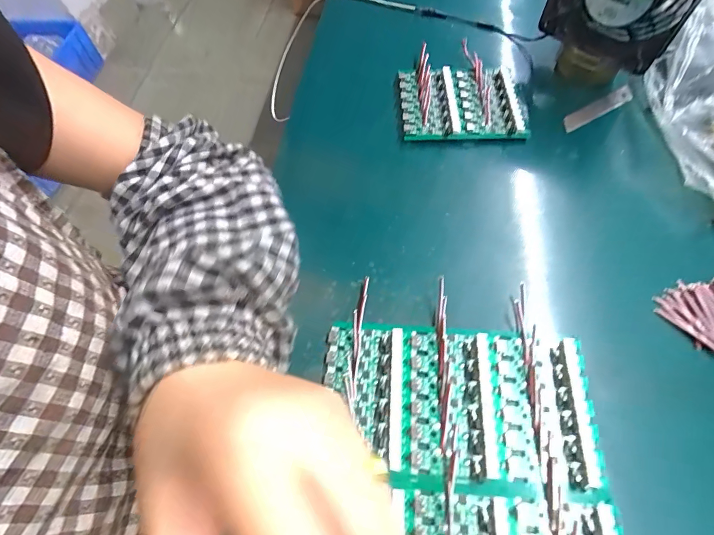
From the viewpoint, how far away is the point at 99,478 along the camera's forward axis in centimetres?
21.5

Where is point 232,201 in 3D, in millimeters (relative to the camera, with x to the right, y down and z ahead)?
(-82, -44, 257)

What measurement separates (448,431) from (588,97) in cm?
37.4

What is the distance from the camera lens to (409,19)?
0.499 metres

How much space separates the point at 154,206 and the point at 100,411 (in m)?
0.123

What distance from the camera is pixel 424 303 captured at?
0.315 metres

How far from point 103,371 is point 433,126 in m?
0.343

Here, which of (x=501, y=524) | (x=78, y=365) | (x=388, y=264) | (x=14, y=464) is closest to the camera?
(x=14, y=464)

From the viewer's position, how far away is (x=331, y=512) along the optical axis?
112 millimetres

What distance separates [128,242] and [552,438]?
0.309 m

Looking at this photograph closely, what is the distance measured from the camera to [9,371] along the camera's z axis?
0.528 ft

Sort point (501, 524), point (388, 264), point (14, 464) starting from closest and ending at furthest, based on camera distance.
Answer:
point (14, 464) → point (501, 524) → point (388, 264)

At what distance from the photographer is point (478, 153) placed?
38.0 centimetres

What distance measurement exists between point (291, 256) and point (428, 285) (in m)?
0.132

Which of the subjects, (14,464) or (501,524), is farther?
(501,524)

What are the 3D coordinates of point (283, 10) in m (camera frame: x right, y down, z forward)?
(-0.313, -1.101, 1.668)

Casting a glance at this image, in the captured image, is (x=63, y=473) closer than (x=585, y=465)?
Yes

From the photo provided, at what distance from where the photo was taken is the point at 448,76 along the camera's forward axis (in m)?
0.417

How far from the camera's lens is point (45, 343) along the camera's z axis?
0.176m

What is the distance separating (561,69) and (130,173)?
437 mm

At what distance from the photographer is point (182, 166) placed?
0.269 metres

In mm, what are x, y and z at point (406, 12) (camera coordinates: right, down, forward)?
(62, -322, 491)

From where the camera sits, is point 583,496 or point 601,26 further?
point 601,26
